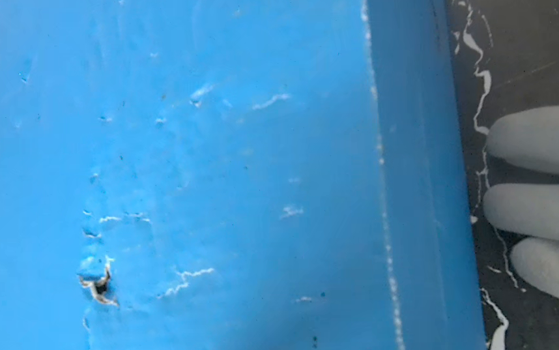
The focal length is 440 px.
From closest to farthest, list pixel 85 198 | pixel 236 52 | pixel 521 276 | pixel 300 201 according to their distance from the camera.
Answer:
pixel 300 201 < pixel 236 52 < pixel 85 198 < pixel 521 276

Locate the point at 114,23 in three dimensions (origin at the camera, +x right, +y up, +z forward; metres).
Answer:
(-0.051, 0.043, 0.153)

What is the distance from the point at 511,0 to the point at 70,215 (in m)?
0.199

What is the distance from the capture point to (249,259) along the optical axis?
0.105 metres

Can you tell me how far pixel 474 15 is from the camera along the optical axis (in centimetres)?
21.2

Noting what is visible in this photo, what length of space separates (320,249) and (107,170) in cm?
8.0

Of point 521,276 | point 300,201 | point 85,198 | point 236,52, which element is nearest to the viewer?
point 300,201

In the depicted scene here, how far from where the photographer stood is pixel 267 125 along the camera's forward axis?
10.9cm

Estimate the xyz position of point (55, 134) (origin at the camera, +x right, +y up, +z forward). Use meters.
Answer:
(-0.078, 0.011, 0.164)

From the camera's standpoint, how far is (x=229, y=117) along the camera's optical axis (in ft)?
0.385

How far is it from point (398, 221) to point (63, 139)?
0.122 meters

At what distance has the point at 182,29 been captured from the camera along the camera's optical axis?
0.438ft

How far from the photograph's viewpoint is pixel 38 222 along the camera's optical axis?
0.162 m

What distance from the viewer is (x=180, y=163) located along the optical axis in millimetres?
125

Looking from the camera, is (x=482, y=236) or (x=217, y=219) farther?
(x=482, y=236)

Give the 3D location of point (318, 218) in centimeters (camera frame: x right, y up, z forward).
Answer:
(0.9, -0.9, 9.6)

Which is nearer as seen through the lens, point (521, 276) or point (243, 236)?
point (243, 236)

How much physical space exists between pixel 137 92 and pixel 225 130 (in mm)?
39

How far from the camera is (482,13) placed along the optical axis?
0.210 meters

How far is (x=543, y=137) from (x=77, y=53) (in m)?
0.170

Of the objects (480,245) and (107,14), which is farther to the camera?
(480,245)

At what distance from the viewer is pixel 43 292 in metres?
0.153

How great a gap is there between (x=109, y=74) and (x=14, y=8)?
0.073 m
